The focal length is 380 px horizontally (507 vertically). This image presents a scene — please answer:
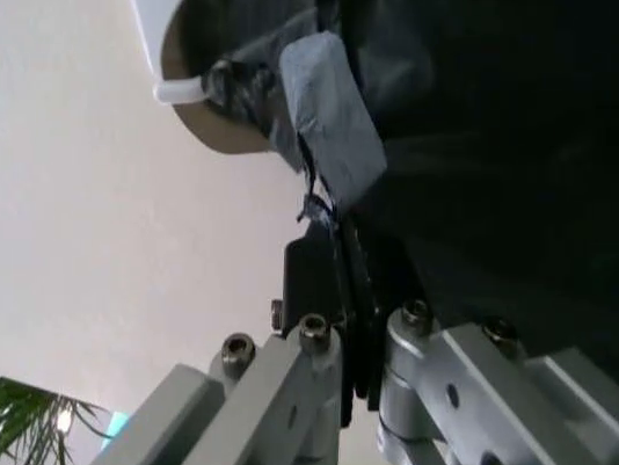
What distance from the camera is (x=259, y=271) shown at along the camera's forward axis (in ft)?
0.912

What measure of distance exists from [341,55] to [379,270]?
0.181 ft

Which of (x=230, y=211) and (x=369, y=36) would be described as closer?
(x=369, y=36)

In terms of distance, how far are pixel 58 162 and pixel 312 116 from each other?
0.217 m

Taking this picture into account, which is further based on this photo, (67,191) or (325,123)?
(67,191)

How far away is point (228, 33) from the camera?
0.137 m

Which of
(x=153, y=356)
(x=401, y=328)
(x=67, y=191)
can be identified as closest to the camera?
(x=401, y=328)

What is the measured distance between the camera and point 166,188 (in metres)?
0.245

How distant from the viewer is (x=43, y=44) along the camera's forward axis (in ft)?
0.644

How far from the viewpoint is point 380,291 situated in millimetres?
104

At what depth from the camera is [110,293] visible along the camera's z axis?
0.348m

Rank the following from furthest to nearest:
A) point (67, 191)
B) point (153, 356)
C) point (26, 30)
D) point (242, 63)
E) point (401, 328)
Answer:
point (153, 356)
point (67, 191)
point (26, 30)
point (242, 63)
point (401, 328)

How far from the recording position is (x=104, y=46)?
0.191 meters

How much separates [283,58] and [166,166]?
134 millimetres

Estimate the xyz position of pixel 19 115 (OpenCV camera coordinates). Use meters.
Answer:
(-0.186, -0.056, 0.230)

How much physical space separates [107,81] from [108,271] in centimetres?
16.2

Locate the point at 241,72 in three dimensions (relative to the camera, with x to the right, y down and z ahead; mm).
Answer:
(-25, -44, 137)

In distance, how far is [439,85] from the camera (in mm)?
129

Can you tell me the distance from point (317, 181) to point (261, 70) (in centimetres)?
3.6

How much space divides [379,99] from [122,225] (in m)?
0.226

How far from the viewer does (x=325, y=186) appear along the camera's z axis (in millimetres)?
130

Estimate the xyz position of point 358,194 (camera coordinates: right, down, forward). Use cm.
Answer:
(1.7, -1.0, 13.1)

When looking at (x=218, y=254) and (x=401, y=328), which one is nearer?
(x=401, y=328)
